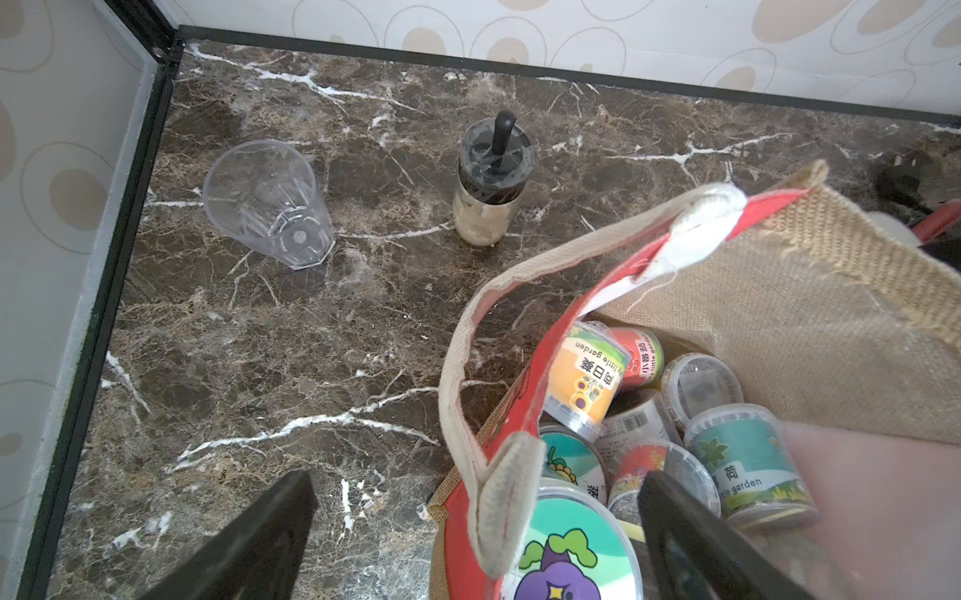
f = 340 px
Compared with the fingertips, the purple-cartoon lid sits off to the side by 0.041 m to the right.
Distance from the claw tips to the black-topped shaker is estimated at 0.225 m.
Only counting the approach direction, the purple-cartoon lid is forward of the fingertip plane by 0.024 m.
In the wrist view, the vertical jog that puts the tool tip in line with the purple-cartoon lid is 0.081 m down.
